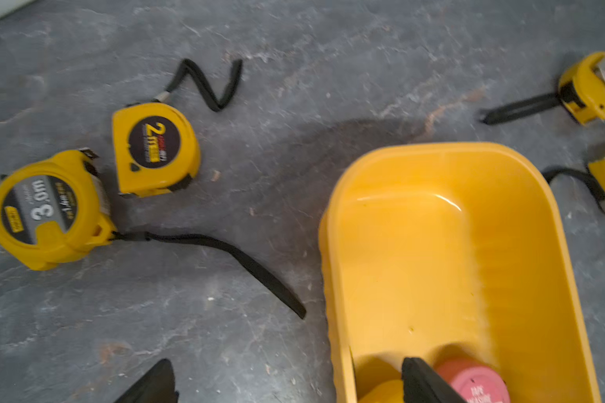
(1) What do the fingertips have to move, sideways, up/down and forward/back, to reach the rounded yellow plastic tape measure at (51, 222), in cm?
Solution: left: 14.1 / up: 2.0 / forward: 8.0
(2) Is the shallow yellow-orange plastic storage box at (447, 266) on the gripper's right or left side?
Solution: right
(3) How much distance separates the camera from the shallow yellow-orange plastic storage box at (447, 266), in cm?
Solution: 22.5
